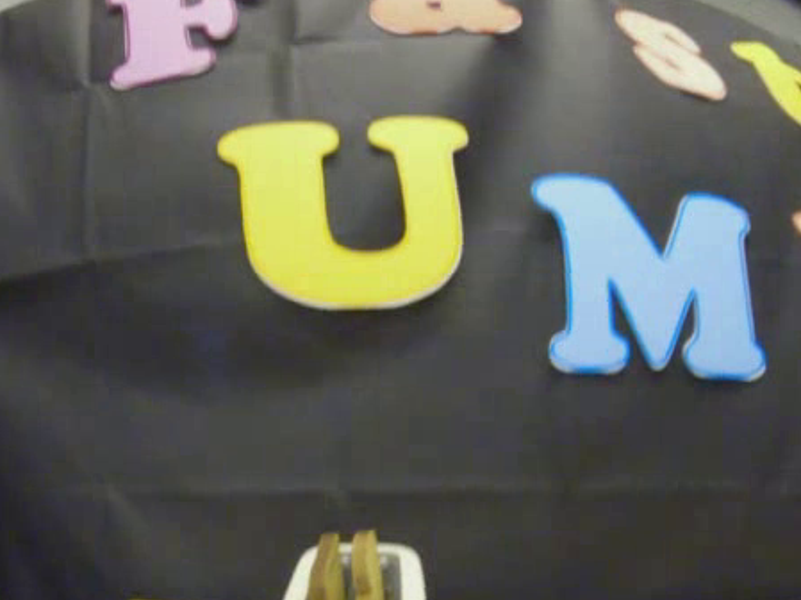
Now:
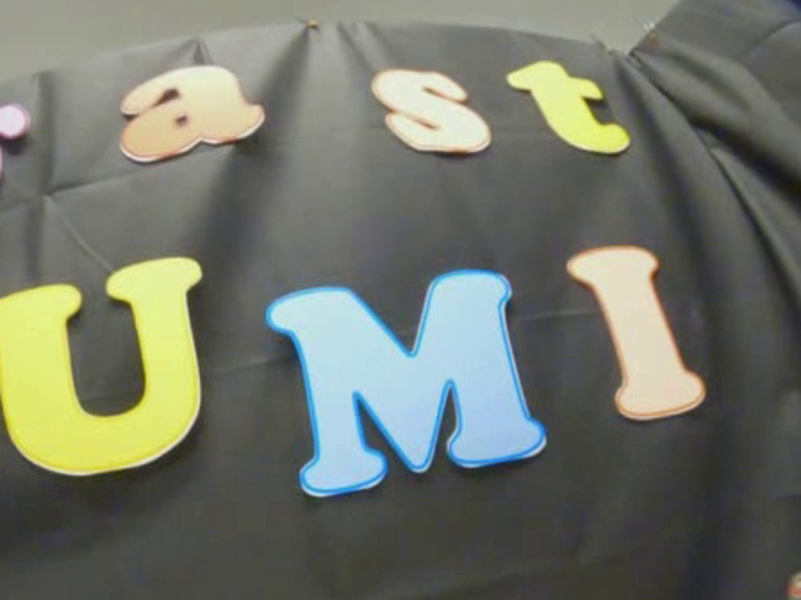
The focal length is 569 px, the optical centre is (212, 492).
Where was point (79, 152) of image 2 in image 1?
[324, 14]
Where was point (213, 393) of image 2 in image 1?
[470, 252]
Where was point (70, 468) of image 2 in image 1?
[314, 299]
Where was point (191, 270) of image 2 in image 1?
[458, 133]
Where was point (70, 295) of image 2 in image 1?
[327, 134]
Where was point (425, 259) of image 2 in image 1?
[672, 179]
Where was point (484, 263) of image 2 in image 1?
[726, 195]
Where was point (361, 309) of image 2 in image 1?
[620, 204]
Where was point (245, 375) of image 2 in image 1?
[501, 242]
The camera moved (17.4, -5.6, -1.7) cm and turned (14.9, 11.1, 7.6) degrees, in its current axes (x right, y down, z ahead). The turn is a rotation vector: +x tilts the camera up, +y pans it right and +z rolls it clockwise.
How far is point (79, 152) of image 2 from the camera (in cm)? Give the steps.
Same point in image 1: (324, 14)
Lens distortion: too large to triangulate
Depth by eye ≈ 79.6 cm
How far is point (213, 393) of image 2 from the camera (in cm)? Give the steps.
Same point in image 1: (470, 252)
Lens distortion: too large to triangulate
Depth by eye ≈ 77.7 cm
